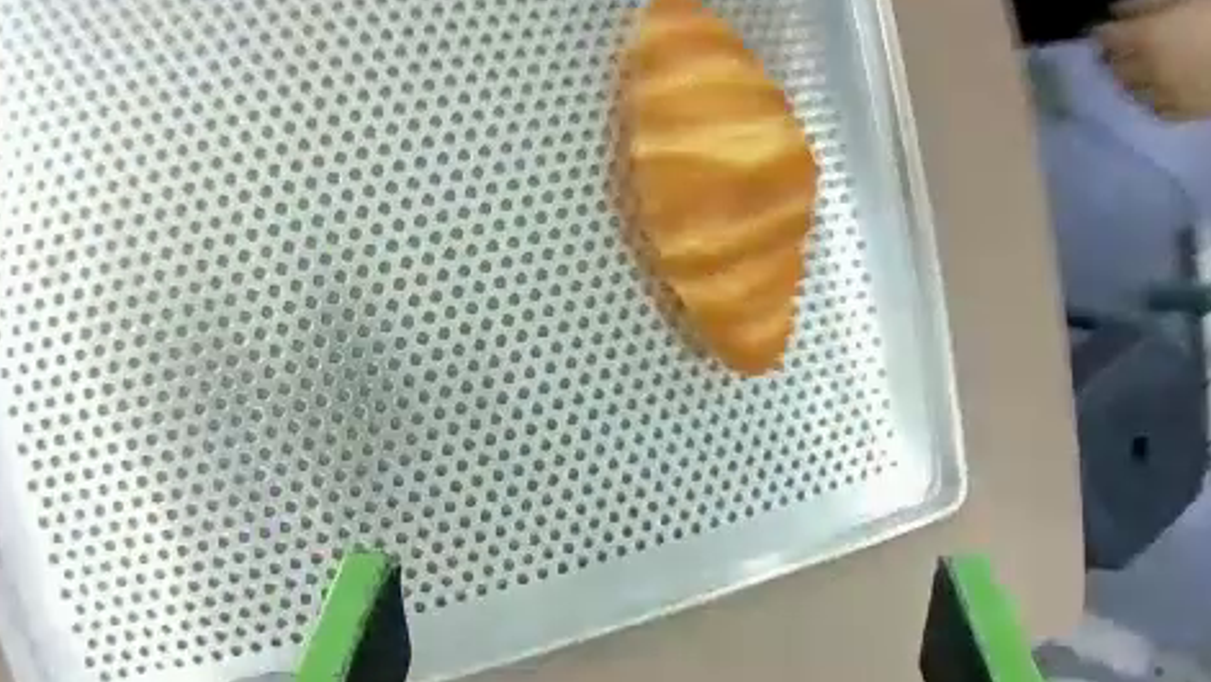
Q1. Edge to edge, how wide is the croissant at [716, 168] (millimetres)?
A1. About 69 millimetres.

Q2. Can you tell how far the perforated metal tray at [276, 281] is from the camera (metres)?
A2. About 0.312 metres.

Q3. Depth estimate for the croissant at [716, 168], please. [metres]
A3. About 0.318 metres.

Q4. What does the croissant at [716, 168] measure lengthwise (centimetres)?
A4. About 12.6 centimetres.

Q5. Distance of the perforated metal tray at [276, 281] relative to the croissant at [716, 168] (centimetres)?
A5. About 16.1 centimetres.

